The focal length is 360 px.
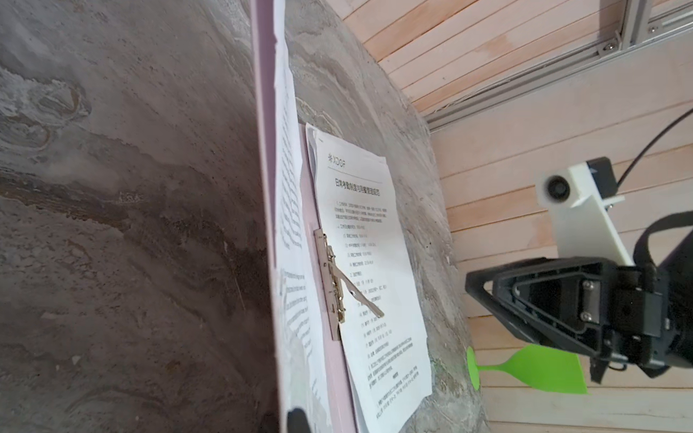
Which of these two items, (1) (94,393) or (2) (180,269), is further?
(2) (180,269)

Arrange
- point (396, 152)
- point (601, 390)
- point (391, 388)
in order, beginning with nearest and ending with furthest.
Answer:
point (391, 388) → point (396, 152) → point (601, 390)

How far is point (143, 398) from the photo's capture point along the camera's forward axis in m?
0.163

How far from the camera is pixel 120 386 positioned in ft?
0.508

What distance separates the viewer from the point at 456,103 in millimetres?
923

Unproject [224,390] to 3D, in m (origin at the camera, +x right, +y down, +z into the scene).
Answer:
(-0.076, 0.100, 0.209)

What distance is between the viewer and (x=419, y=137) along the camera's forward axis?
80.4 cm

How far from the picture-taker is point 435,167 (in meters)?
0.865

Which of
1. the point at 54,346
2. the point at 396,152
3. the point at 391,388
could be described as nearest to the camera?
the point at 54,346

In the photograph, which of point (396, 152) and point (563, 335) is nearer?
point (563, 335)

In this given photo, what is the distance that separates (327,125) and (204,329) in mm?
280

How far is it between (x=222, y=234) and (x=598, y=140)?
83.1cm

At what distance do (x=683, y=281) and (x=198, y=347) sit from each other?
367 millimetres

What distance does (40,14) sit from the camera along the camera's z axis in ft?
0.524

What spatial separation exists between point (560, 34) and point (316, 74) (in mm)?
592

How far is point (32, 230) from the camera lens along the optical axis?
13.6 cm

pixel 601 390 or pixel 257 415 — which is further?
pixel 601 390

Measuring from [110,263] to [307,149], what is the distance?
22.8 cm

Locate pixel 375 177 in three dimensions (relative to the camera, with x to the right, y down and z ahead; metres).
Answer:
(0.035, -0.050, 0.516)

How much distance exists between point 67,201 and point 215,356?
117 mm

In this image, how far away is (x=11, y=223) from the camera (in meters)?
0.130

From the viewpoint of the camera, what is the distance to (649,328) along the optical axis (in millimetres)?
283

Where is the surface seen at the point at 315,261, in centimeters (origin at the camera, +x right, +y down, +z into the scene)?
(-3.1, 3.9, 32.4)
